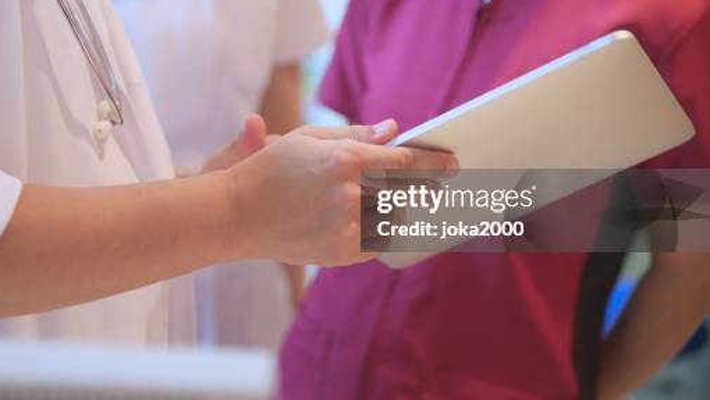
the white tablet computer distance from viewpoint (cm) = 103.1
